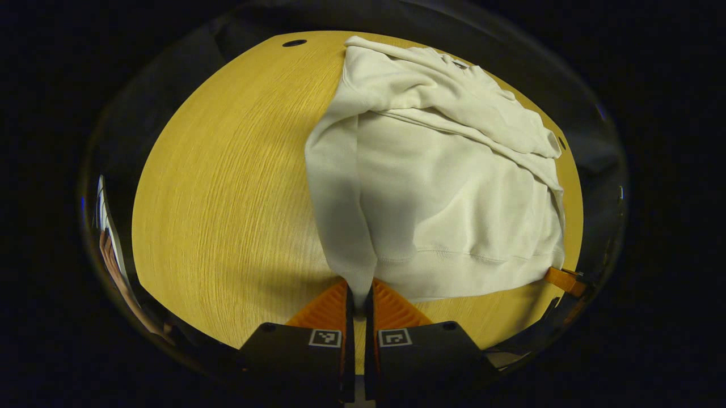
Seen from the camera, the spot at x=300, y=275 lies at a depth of 14.0 centimeters.
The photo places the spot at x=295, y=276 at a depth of 13.9 centimeters.
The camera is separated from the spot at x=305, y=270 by 14.1 centimeters.
